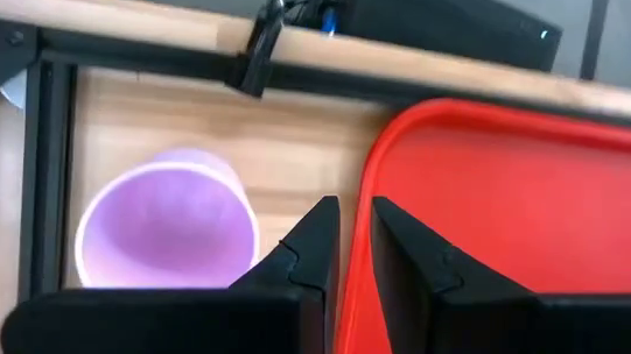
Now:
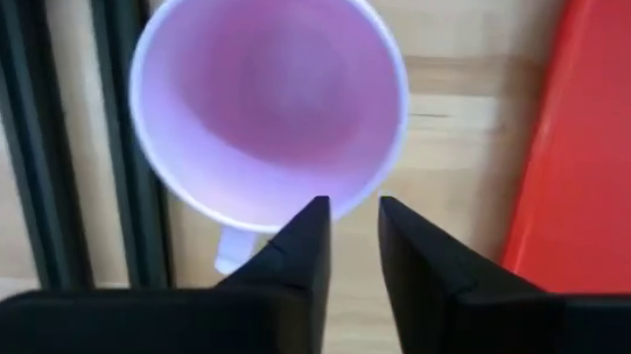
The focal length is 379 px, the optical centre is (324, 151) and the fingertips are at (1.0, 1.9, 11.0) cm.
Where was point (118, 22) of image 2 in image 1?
[47, 170]
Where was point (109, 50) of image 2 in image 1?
[34, 187]
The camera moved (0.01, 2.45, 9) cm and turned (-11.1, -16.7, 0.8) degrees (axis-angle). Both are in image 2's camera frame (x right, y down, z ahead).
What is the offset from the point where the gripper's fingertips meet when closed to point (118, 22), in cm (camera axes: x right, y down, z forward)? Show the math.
Match in image 1: (47, 170)
Lens distortion: small
Corrected for the turn = (47, 170) rotated by (11.1, 16.7, -0.8) degrees = (189, 101)
Shift in y = 101 − 22 = 79 px
Pixels from centre = 101 − 151 = -50 px
Depth = (focal length × move down − pixels from centre × move ahead) ÷ shift = (379 × 2.45 − (-50) × 9) ÷ 79 = (928.55 − (-450)) ÷ 79 = 1378.55 ÷ 79 = 17.4 cm
Right of the camera = (x − centre x) × depth ÷ focal length = (118 − 324) × 17.4 ÷ 379 = -9.5 cm
Down from the camera = (y − centre y) × depth ÷ focal length = (22 − 151) × 17.4 ÷ 379 = -5.9 cm
Offset = (right, down, depth) − fingertips = (-9.5, -5.9, 17.4) − (1.0, 1.9, 11.0) = (-10.5, -7.8, 6.4) cm
Between the fingers? no
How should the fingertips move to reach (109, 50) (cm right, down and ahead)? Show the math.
Match in image 1: (34, 187)
Lens distortion: small
Corrected for the turn = (34, 187) rotated by (11.1, 16.7, -0.8) degrees = (181, 116)
Shift in x = 181 − 109 = 72 px
Pixels from centre = 181 − 324 = -143 px
Depth = (focal length × move right − pixels from centre × move ahead) ÷ shift = (379 × 0.01 − (-143) × 9) ÷ 72 = (3.79 − (-1287)) ÷ 72 = 1290.79 ÷ 72 = 17.9 cm
Right of the camera = (x − centre x) × depth ÷ focal length = (109 − 324) × 17.9 ÷ 379 = -10.2 cm
Down from the camera = (y − centre y) × depth ÷ focal length = (50 − 151) × 17.9 ÷ 379 = -4.8 cm
Offset = (right, down, depth) − fingertips = (-10.2, -4.8, 17.9) − (1.0, 1.9, 11.0) = (-11.2, -6.7, 6.9) cm
Between the fingers? no
